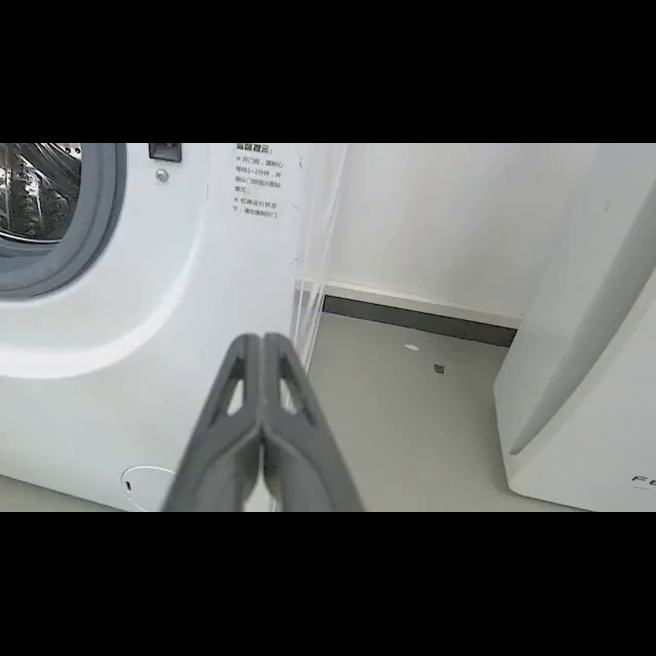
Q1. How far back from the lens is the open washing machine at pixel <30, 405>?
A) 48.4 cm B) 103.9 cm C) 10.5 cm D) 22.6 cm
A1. A)

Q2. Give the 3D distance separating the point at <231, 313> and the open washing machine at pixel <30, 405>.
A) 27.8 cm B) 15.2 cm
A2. A)

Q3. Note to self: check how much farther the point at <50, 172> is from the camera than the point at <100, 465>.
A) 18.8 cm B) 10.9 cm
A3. B)

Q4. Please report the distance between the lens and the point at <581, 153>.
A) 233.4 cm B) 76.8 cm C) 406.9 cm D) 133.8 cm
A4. B)

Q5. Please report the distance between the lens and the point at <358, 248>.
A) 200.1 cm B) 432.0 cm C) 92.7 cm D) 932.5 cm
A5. C)

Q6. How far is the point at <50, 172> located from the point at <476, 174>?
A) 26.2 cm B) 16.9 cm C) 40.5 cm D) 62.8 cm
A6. D)

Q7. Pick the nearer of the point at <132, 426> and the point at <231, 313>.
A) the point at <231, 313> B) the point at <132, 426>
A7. A)

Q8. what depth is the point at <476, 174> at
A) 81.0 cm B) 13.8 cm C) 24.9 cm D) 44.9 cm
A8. A)

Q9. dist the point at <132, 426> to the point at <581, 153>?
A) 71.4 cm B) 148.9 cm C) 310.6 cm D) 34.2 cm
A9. A)

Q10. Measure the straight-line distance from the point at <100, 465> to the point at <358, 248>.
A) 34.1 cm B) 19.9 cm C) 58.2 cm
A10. C)

